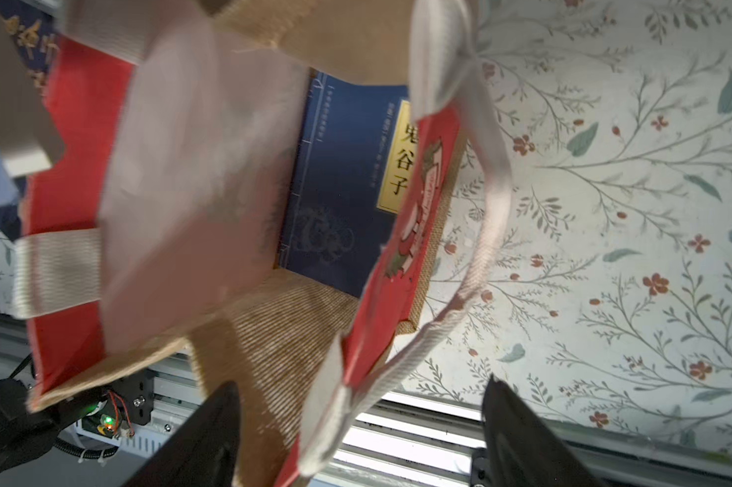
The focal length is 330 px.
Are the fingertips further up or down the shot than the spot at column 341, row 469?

up

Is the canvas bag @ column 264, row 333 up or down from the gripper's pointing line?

down

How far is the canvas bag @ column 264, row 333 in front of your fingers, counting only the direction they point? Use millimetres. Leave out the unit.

88

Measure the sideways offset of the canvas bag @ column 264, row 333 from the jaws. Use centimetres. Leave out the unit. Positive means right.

-6.4

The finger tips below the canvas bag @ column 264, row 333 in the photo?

yes

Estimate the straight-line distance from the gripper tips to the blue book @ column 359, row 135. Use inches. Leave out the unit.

8.7

